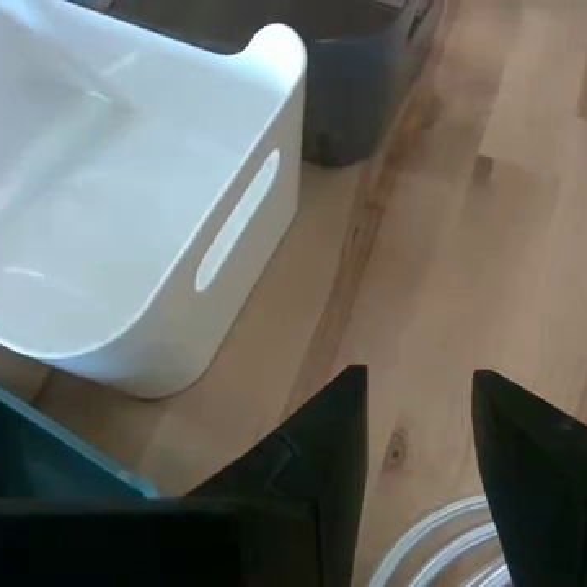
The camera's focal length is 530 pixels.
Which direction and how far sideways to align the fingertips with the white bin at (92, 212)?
left 14.1 cm
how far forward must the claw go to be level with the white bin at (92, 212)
roughly 14.5 cm
